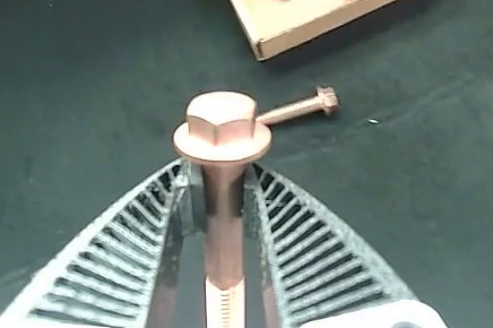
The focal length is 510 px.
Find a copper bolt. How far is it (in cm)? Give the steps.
Pixel: (325, 103)
Opposite edges: (272, 110), (337, 98)
Apparent size = sqrt((337 - 272)^2 + (110 - 98)^2) = 66 px
Actual size: about 4.5 cm
Depth = focal length * actual size / apparent size = 510 * 4.5 / 66 = 34.8 cm
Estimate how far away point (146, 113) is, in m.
0.354
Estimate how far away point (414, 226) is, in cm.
33.4
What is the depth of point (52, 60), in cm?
36.3
